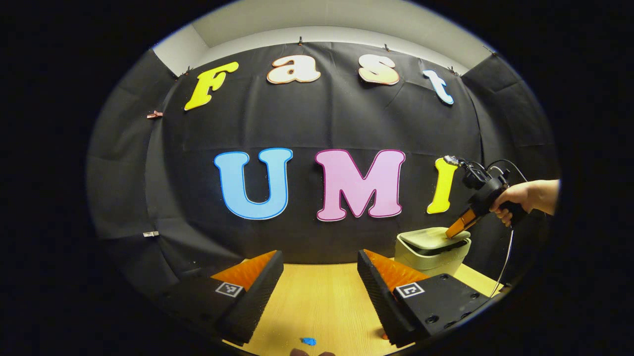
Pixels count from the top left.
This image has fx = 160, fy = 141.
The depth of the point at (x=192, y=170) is 54.6 cm.
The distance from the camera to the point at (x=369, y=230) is 60.8 cm.
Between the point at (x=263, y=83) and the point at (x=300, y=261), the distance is 94.2 cm.
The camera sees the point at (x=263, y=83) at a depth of 54.2 cm.
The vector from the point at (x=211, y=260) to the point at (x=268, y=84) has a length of 105.2 cm.
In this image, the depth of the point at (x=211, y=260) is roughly 62.2 cm.
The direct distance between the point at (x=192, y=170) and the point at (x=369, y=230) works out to 83.0 cm.
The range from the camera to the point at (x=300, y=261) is 65.6 cm.
